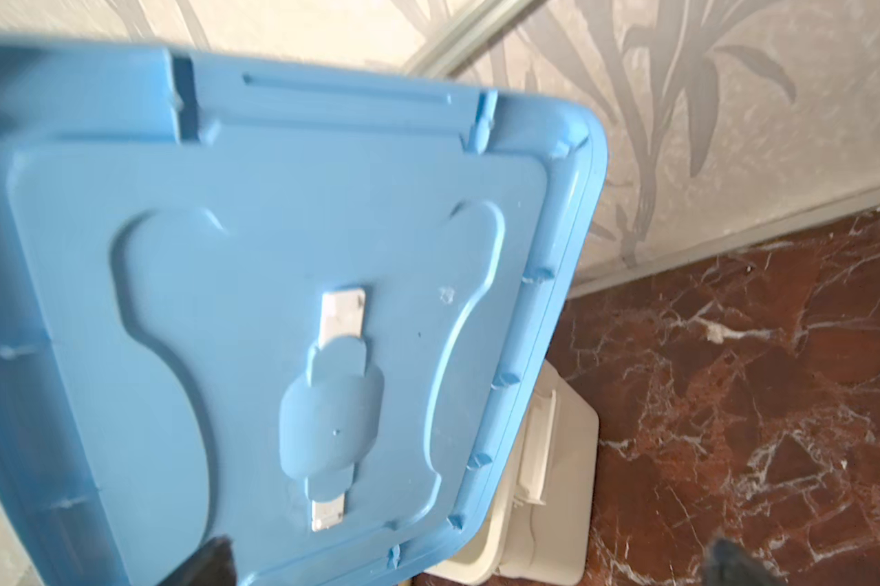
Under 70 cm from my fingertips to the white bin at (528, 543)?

yes

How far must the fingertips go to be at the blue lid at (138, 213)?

Estimated at 13.7 cm.

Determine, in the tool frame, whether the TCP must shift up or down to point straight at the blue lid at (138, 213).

Go up.

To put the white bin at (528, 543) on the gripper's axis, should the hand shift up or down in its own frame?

Shift down.

